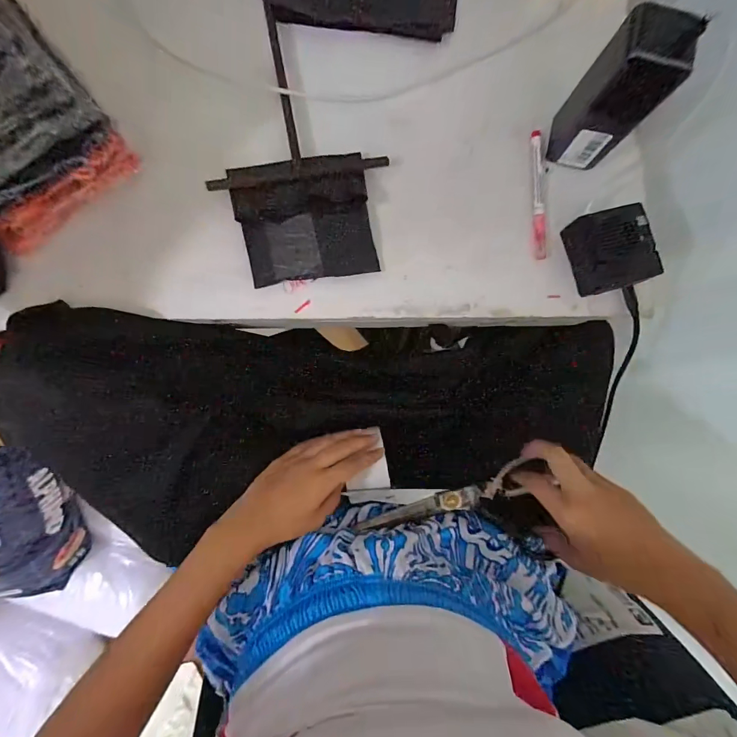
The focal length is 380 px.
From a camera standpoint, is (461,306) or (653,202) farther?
(653,202)

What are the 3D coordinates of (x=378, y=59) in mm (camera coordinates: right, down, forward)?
(11, -343, 427)

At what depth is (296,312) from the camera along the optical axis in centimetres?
39.0

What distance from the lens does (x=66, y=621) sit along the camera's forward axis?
1.007 meters

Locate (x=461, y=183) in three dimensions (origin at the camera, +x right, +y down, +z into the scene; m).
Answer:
(0.100, -0.199, 0.413)

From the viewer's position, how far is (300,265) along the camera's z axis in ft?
1.236

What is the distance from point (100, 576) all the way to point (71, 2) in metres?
1.215

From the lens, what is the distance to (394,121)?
409mm

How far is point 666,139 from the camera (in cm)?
59.5

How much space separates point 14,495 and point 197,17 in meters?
0.830

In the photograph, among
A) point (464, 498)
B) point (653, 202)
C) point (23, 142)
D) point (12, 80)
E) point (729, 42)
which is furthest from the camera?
point (653, 202)

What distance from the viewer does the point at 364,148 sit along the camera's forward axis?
1.308 feet

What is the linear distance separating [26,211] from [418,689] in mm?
497

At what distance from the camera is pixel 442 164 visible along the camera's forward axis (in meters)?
0.412

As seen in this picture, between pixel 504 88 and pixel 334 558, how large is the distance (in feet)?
1.712

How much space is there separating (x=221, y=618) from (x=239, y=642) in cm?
2.7

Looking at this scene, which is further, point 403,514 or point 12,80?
point 403,514

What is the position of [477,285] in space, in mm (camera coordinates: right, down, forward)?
(116, -88, 409)

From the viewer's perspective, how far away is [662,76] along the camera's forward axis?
30.8 cm

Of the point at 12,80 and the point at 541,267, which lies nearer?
the point at 12,80

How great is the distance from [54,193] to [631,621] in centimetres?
73.9

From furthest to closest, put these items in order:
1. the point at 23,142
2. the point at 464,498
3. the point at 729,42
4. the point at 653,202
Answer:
the point at 653,202, the point at 729,42, the point at 464,498, the point at 23,142

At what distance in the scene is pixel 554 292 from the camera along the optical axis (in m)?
0.406
